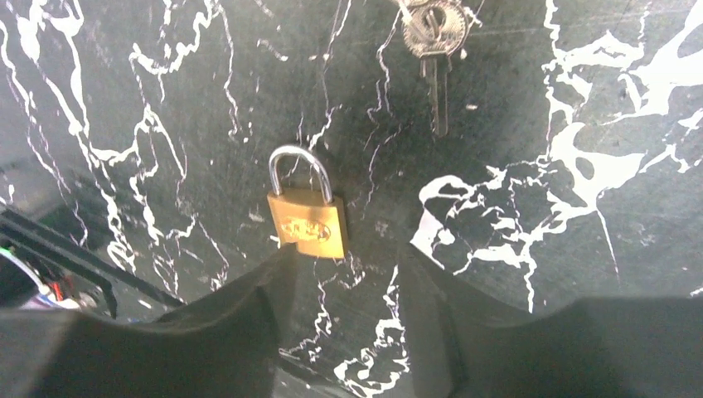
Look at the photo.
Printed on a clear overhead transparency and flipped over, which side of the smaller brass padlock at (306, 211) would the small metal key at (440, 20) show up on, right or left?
left
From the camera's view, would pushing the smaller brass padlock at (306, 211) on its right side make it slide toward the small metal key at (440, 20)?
no
